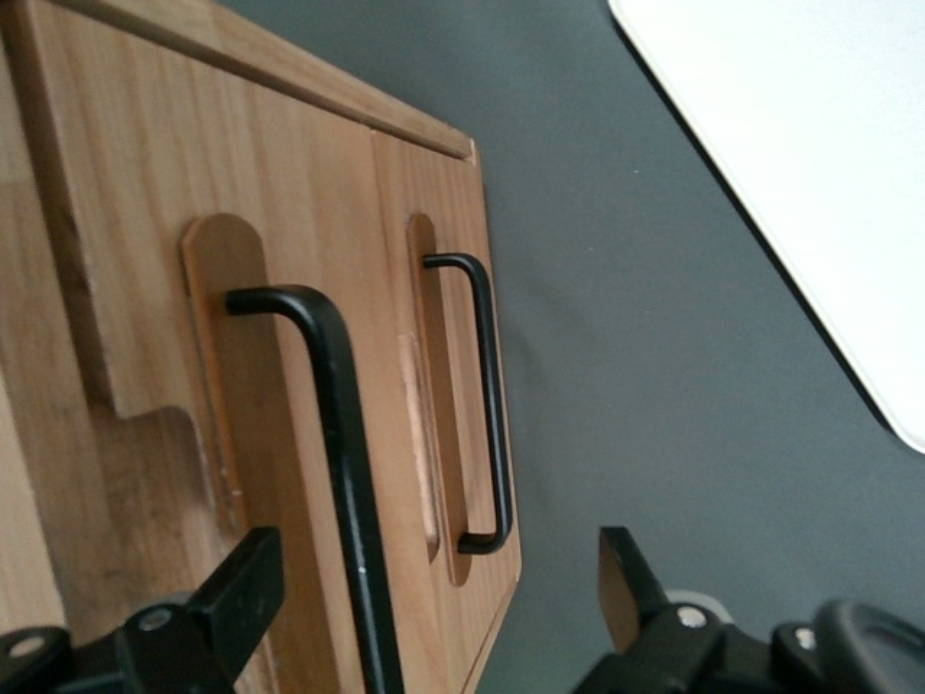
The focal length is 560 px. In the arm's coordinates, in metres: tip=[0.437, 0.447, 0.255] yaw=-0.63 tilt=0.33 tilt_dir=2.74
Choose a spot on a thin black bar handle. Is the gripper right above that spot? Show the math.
Thin black bar handle: pixel (473, 542)
Where the gripper would land: (575, 346)
Error right in the image ≈ -0.036 m
Error up in the image ≈ -0.090 m
Image right, in the arm's axes = (cos(yaw), sin(yaw)) = (cos(-0.63), sin(-0.63)) = (0.808, -0.589)
Image up, in the arm's axes = (-sin(yaw), cos(yaw)) = (0.589, 0.808)
Move = error right * image right + error up * image up = -0.036 * (0.808, -0.589) + (-0.090) * (0.589, 0.808) = (-0.082, -0.052) m
Target = tip + move = (0.437, 0.447) + (-0.082, -0.052) = (0.355, 0.395) m
Distance to move = sqrt((-0.082)^2 + (-0.052)^2) = 0.097 m
Lined up (within 0.02 m)? 0.097 >= 0.02, so no
